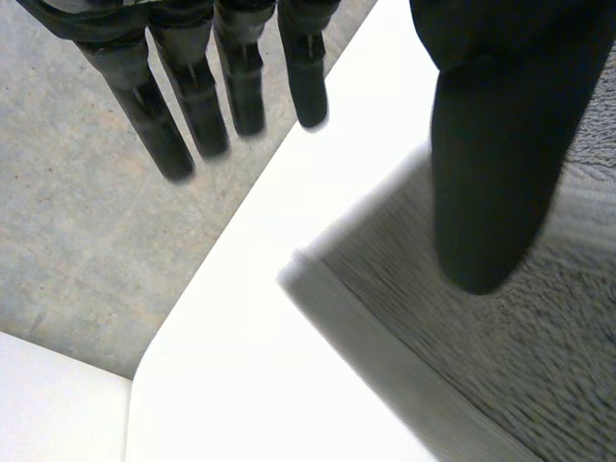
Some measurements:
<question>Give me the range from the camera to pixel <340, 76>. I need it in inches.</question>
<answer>20.1 inches</answer>
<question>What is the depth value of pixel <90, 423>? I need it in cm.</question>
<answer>40.8 centimetres</answer>
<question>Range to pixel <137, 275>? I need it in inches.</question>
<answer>20.2 inches</answer>
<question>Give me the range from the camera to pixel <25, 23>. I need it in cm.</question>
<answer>42.0 centimetres</answer>
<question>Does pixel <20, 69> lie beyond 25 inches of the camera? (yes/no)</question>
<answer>no</answer>
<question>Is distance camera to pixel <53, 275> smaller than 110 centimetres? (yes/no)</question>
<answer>yes</answer>
